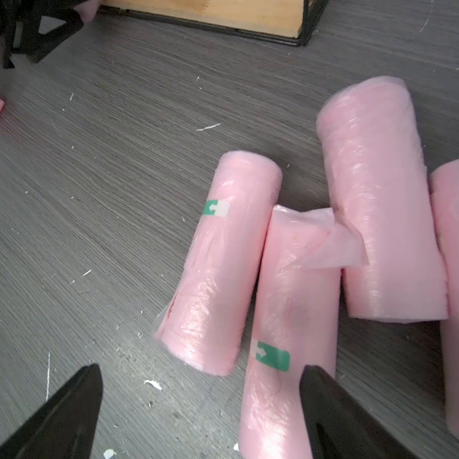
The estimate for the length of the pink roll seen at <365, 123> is 13.3 cm.
